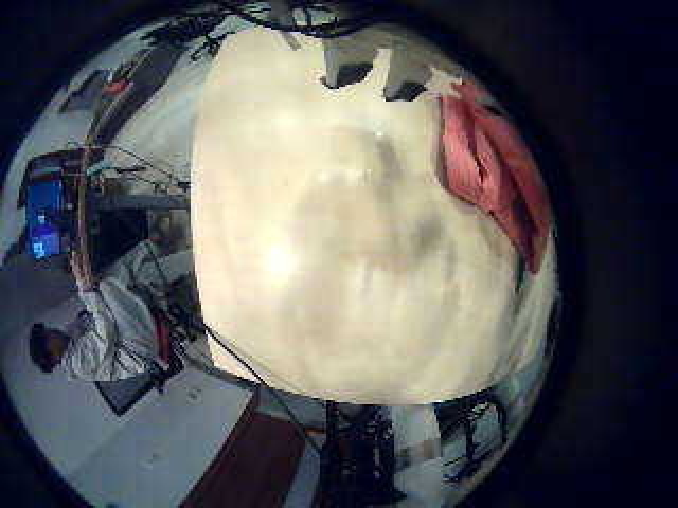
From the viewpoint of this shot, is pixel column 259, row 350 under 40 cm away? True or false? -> true
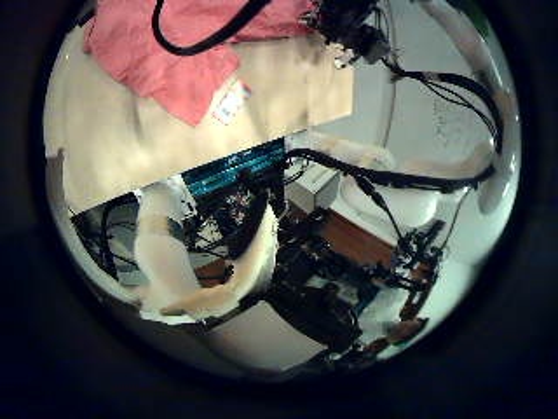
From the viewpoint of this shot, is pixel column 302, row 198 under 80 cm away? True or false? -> false
